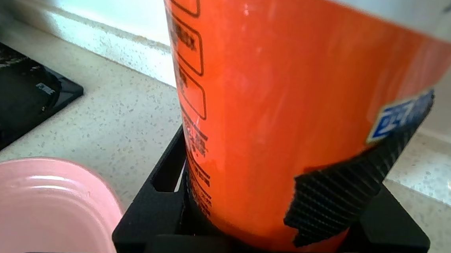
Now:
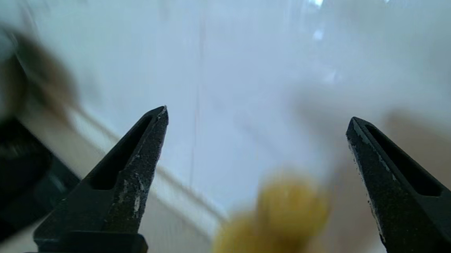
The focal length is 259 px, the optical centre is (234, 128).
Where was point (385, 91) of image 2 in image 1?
out of view
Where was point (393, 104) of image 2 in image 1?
out of view
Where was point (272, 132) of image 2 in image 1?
out of view
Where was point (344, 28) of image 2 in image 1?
out of view
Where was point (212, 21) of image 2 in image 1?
out of view
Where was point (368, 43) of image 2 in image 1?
out of view
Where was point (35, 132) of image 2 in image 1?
[15, 45]
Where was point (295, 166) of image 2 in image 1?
out of view
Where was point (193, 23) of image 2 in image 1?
out of view
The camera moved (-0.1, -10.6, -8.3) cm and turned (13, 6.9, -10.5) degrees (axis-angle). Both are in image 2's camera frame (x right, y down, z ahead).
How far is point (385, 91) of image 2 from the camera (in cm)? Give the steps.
In image 1: out of view, so can't triangulate
Depth ≈ 14.7 cm
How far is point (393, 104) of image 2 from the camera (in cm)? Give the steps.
In image 1: out of view, so can't triangulate
Depth ≈ 14.8 cm
